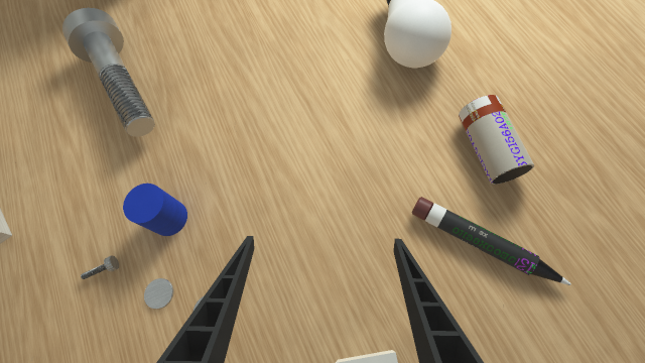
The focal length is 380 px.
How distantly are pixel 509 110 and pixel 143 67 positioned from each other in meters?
0.277

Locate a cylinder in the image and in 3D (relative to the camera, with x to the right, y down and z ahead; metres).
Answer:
(154, 210), at (-0.098, 0.017, 0.223)

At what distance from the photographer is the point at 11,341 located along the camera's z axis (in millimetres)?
237

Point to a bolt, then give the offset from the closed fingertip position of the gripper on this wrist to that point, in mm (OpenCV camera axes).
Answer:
[108,265], offset (-134, 25, 70)

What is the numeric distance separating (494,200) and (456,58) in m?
0.109

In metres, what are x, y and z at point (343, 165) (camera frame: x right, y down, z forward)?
(0.014, -0.010, 0.258)

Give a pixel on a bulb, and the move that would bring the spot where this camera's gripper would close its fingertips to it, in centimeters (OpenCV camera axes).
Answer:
(416, 31), offset (5.9, -12.2, 7.3)

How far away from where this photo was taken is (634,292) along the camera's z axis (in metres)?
0.213

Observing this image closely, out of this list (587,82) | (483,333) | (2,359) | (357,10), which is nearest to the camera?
(483,333)

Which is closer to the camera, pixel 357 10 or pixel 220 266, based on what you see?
pixel 220 266

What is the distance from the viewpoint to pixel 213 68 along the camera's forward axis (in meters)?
0.298

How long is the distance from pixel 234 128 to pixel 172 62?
8.4 centimetres

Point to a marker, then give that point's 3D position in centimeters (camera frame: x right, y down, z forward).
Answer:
[485, 240], at (9.3, 3.4, 21.9)

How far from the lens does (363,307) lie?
224 mm

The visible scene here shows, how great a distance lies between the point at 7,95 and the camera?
0.309m

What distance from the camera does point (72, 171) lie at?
27.7cm

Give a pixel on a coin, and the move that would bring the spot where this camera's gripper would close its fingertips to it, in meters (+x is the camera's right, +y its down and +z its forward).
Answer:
(158, 293), offset (-0.102, 0.042, 0.067)

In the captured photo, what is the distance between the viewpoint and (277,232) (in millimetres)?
245

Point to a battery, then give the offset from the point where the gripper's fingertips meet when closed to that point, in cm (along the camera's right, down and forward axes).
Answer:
(495, 139), offset (10.2, -5.2, 5.8)

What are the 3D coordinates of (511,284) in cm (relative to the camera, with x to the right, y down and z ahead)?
(10.9, 5.9, 22.1)

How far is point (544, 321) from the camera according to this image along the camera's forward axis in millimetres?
212

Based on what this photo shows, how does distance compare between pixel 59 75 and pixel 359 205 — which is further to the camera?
pixel 59 75

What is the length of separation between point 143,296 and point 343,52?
0.218 meters
